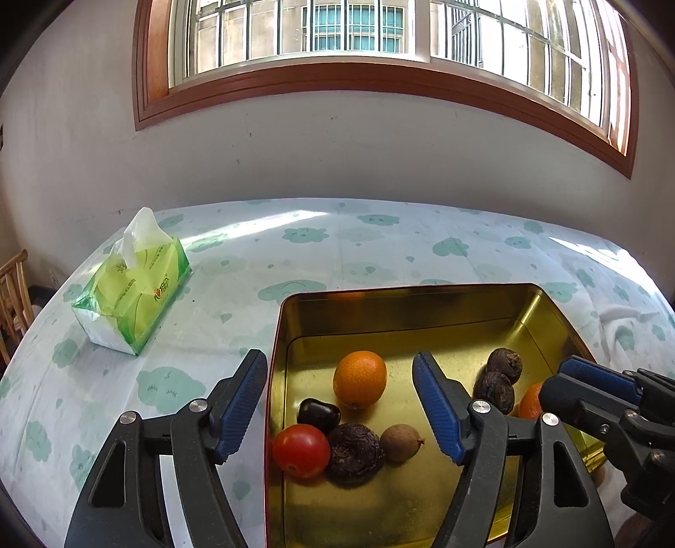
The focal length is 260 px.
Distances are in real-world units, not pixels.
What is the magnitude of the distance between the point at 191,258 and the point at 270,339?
193mm

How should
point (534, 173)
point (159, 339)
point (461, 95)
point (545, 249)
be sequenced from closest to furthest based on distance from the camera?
point (159, 339) → point (545, 249) → point (461, 95) → point (534, 173)

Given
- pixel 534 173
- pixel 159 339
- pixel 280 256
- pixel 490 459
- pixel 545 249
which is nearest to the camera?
pixel 490 459

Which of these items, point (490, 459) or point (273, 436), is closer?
point (490, 459)

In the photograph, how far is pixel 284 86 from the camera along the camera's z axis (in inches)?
16.56

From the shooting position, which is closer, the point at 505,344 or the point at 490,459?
the point at 490,459

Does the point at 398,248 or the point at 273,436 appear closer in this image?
the point at 273,436

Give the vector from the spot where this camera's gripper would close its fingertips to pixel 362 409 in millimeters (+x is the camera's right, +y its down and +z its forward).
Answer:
(16, 50, 34)

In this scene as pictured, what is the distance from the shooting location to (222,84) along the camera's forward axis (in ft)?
1.341

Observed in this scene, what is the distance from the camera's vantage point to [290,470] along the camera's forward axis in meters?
0.107

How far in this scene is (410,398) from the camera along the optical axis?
0.170 metres

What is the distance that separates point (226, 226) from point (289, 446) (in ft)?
1.176

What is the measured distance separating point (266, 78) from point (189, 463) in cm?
61.8

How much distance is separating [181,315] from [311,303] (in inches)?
5.85

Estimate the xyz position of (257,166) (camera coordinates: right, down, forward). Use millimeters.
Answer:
(-190, -279, 543)

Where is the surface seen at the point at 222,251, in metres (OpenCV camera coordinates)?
(-0.158, -0.046, 0.326)

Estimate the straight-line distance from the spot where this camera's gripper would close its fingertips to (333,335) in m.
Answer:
0.085

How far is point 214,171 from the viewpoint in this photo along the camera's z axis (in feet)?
1.807

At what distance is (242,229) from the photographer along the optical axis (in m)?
0.374

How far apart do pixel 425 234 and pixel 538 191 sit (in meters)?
0.442

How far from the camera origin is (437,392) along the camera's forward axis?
84 millimetres

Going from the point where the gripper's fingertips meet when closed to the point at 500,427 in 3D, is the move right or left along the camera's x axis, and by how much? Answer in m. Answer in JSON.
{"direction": "right", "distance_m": 0.050}

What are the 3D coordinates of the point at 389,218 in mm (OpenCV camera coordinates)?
(81, -108, 402)

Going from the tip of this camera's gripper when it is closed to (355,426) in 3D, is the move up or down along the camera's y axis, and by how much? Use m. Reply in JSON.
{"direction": "down", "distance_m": 0.044}

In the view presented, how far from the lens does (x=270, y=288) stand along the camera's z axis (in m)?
0.267

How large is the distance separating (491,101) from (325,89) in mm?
362

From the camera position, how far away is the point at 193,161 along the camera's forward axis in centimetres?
53.3
